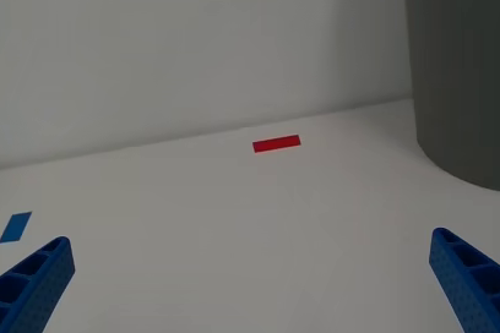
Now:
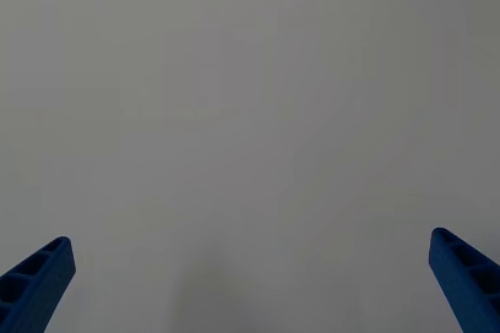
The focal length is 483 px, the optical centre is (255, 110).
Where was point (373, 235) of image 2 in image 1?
out of view
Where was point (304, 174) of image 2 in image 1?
out of view
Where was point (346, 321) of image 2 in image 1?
out of view
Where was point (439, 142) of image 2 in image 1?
out of view
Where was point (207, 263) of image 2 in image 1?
out of view
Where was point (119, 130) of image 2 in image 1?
out of view
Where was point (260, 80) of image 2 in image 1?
out of view
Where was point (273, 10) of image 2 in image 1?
out of view
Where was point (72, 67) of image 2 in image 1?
out of view
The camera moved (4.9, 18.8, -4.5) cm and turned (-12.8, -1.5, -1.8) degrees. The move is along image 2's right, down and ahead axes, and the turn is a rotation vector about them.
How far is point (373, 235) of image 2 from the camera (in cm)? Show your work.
Same point in image 1: out of view, so can't triangulate
Depth ≈ 17.4 cm
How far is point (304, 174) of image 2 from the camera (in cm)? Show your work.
Same point in image 1: out of view, so can't triangulate
Depth ≈ 19.9 cm
